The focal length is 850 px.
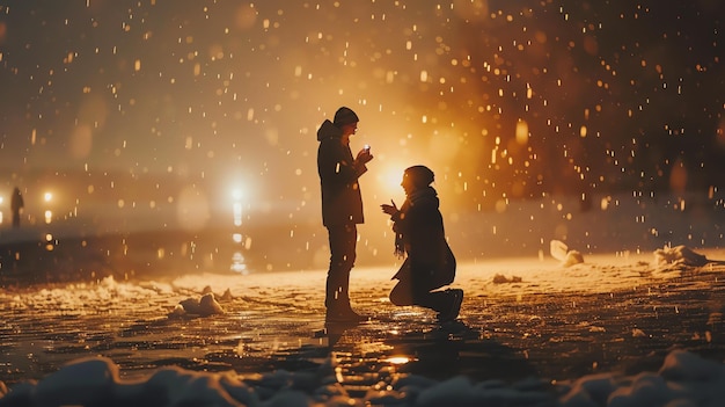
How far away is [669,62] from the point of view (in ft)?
89.7

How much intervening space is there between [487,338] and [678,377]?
2.31 m

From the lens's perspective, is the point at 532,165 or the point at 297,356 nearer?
the point at 297,356

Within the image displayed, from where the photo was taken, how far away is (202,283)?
14.8m

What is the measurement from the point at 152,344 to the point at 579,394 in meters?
4.19

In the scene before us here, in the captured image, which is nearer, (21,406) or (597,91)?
(21,406)

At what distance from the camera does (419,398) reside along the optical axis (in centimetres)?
496

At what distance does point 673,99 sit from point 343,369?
24.5m

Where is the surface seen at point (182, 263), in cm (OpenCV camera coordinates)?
(-431, 144, 2033)

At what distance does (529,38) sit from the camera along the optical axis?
31.9m

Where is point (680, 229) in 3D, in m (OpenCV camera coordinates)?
(8.98, 0.72, 23.98)

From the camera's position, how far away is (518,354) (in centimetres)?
640

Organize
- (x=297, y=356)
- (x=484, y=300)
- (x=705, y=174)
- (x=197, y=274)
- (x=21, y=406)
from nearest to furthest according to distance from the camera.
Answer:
(x=21, y=406)
(x=297, y=356)
(x=484, y=300)
(x=197, y=274)
(x=705, y=174)

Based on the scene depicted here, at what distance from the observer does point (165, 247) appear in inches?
1115

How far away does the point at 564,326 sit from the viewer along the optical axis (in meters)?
7.80

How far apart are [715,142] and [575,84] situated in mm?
5127

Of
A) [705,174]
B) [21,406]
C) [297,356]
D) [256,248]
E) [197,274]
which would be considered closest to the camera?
[21,406]

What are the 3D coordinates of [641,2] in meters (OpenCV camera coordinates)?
(8.97, -6.45, 27.34)

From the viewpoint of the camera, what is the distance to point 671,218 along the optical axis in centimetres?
2750

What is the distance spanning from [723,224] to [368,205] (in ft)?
139

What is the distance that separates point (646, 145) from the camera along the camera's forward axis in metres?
30.0

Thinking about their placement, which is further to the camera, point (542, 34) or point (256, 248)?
point (542, 34)

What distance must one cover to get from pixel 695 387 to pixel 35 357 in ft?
16.9
